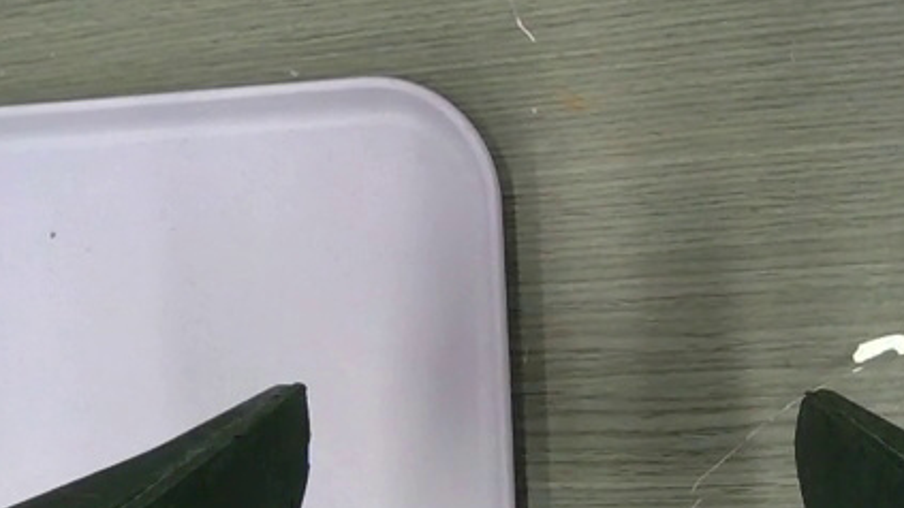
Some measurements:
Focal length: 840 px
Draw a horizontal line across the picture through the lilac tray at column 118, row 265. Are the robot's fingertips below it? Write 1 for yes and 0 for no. 1.
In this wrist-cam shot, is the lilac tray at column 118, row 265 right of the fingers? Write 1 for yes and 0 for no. 0
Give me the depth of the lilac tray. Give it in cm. 24.1 cm from the camera.
